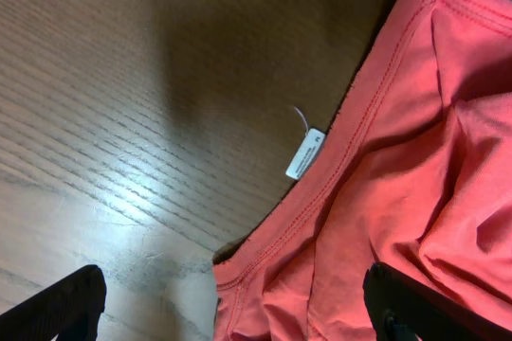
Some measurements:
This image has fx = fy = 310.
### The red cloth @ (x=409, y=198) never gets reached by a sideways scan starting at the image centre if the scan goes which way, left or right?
left

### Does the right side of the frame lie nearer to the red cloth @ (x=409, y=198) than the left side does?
yes

